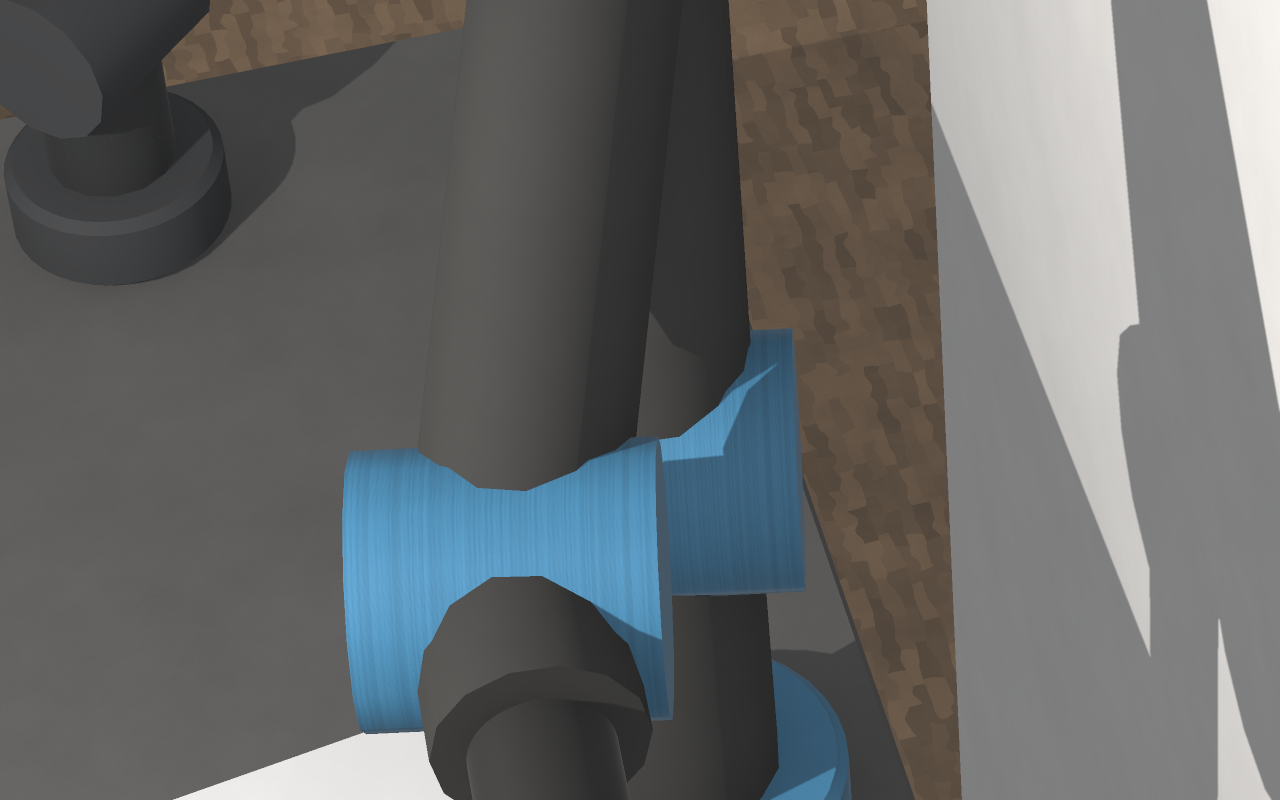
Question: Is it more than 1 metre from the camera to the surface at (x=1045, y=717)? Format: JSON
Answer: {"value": true}

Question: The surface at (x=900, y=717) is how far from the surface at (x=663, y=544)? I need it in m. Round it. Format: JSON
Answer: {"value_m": 1.2}

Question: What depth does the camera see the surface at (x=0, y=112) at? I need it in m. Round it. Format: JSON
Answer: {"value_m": 3.4}

